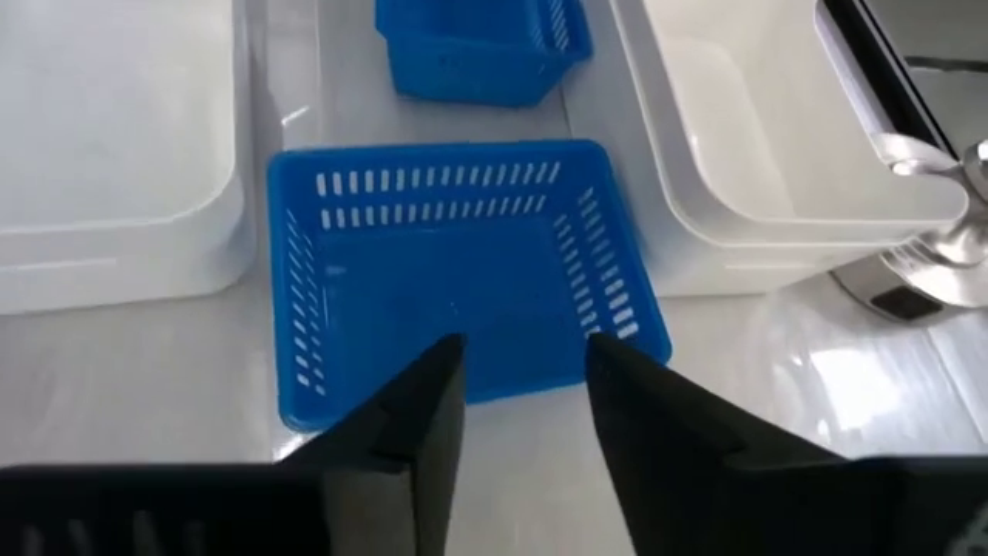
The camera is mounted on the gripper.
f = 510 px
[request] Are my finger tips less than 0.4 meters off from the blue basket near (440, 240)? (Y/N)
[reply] Y
